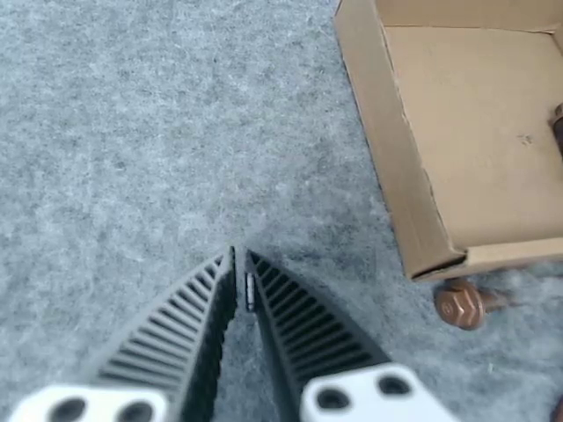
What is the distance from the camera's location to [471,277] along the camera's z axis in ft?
0.574

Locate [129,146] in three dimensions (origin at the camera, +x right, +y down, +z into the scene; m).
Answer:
(-0.069, -0.030, 0.181)

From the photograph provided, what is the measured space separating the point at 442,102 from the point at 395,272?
103 millimetres

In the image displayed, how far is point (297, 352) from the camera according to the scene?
0.088m

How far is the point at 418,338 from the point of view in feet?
0.531

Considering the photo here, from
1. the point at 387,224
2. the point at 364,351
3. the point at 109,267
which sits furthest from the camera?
the point at 387,224

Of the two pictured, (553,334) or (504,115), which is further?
(504,115)

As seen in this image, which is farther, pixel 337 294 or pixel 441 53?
pixel 441 53

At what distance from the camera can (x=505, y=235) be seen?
18.8cm

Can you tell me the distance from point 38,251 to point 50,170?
3.7cm

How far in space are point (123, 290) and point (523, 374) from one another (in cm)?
16.3

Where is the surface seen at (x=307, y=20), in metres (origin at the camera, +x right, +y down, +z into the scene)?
(0.016, -0.112, 0.233)

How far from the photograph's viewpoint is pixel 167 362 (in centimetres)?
8.4

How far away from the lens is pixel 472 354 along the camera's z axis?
16.2cm

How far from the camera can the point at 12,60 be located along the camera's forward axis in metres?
0.193

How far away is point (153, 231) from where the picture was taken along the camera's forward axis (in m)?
0.165

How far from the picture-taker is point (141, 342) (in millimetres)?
90

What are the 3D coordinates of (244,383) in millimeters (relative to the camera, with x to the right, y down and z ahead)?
(-13, 63, 146)

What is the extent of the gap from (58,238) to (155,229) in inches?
1.46

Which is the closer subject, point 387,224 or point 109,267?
point 109,267

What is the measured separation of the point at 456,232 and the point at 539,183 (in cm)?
6.0

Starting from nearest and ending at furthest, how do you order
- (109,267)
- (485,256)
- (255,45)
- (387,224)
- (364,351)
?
(364,351) → (485,256) → (109,267) → (387,224) → (255,45)

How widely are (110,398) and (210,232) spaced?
101 mm
